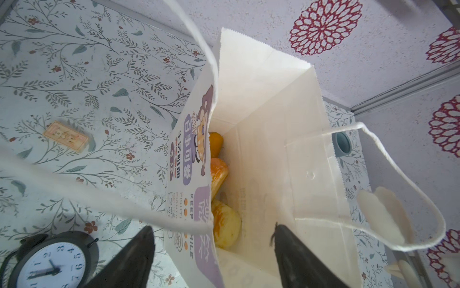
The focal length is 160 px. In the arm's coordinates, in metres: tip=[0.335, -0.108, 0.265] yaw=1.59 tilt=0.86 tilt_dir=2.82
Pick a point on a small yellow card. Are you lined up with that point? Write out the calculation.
Small yellow card: pixel (64, 135)
Spot straight below the gripper: (210, 233)
Gap right in the picture ≈ -0.188 m
Gap up in the picture ≈ 0.124 m
Picture right, in the arm's axes = (cos(yaw), sin(yaw)) = (cos(1.59), sin(1.59)) = (-0.019, 1.000)
Picture up, in the arm's axes = (-sin(yaw), cos(yaw)) = (-1.000, -0.019)
Move = gap right × picture right + gap up × picture up = -0.188 × (-0.019, 1.000) + 0.124 × (-1.000, -0.019) = (-0.120, -0.190) m
Goal = tip + move = (0.335, -0.108) + (-0.120, -0.190) = (0.215, -0.298) m
Distance to move = √((-0.120)² + (-0.190)²) = 0.225 m
Lined up (within 0.02 m)? 0.225 ≥ 0.02, so no
